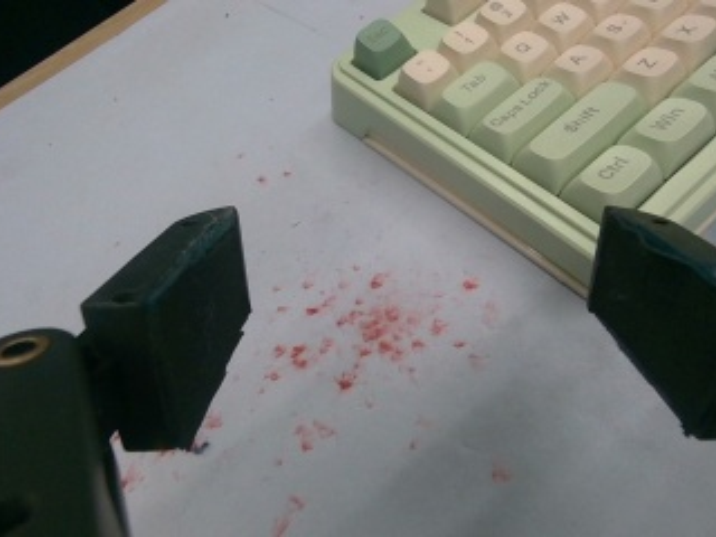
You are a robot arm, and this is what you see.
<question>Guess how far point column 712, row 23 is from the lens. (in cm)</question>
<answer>14.2</answer>
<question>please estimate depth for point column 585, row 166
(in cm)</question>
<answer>13.5</answer>
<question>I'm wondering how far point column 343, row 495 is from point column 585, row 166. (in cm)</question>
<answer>11.5</answer>
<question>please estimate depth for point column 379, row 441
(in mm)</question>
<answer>137</answer>
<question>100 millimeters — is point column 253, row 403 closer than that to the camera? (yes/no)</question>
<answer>no</answer>
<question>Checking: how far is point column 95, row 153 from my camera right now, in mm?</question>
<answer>275</answer>
